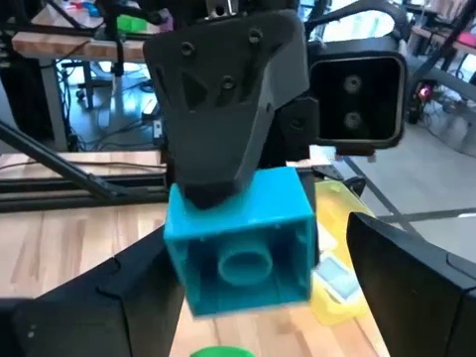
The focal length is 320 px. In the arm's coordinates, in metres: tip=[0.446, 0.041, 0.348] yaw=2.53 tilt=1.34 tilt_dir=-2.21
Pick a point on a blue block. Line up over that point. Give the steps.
Blue block: pixel (243, 247)
Where the gripper would land: below the picture
Offset right in the picture ≈ -0.013 m
Offset up in the picture ≈ -0.029 m, after correcting for the viewing angle (in raw pixels, the point is above the landing spot)
Picture right, in the arm's axes = (cos(yaw), sin(yaw)) = (cos(2.53), sin(2.53)) = (-0.819, 0.574)
Picture up, in the arm's axes = (-sin(yaw), cos(yaw)) = (-0.574, -0.819)
Move = offset right × picture right + offset up × picture up = -0.013 × (-0.819, 0.574) + (-0.029) × (-0.574, -0.819) = (0.027, 0.016) m
New position = tip + move = (0.446, 0.041) + (0.027, 0.016) = (0.473, 0.057) m
Distance to move = √(0.027² + 0.016²) = 0.031 m
Already lined up (within 0.02 m)? 0.031 ≥ 0.02, so no
